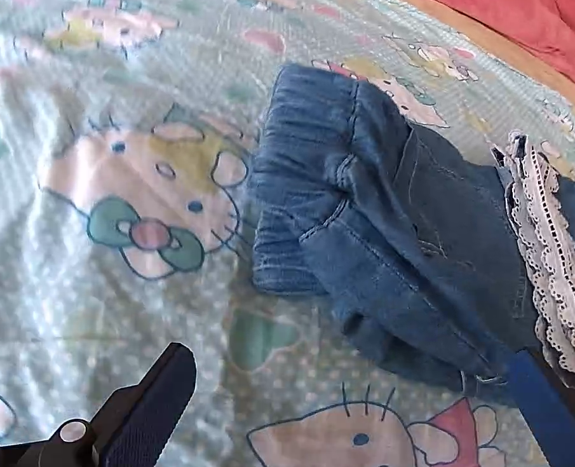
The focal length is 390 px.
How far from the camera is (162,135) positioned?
18.9 centimetres

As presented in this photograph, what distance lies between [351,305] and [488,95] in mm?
378

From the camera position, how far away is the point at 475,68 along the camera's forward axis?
43.4 cm

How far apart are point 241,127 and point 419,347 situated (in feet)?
0.506

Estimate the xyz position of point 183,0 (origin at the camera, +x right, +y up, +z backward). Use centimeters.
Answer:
(-10.0, 20.4, -29.4)

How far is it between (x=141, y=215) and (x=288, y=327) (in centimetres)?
7.7

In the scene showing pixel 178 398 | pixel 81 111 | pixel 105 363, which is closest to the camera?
pixel 178 398

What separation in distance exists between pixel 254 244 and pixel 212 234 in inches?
0.76

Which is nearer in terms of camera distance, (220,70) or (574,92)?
(220,70)

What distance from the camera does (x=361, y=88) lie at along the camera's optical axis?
0.179 m

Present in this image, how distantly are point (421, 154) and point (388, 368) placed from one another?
0.420 feet

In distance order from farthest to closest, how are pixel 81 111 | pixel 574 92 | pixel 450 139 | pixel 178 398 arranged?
pixel 574 92 > pixel 450 139 > pixel 81 111 > pixel 178 398

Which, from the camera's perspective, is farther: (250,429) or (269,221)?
(269,221)

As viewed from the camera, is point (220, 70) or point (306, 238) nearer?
point (306, 238)

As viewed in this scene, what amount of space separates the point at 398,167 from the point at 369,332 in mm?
83

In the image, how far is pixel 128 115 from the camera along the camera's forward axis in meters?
0.189

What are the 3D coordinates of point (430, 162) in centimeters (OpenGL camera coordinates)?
(8.7, 4.5, -22.6)

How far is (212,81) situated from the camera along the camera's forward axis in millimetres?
243

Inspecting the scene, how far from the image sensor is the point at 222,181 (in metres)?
0.188

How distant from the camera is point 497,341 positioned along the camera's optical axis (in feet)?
0.466

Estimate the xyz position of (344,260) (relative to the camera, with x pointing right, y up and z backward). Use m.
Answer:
(0.021, -0.010, -0.144)

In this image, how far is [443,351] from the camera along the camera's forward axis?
0.467 feet

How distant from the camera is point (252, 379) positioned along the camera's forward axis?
5.44 inches
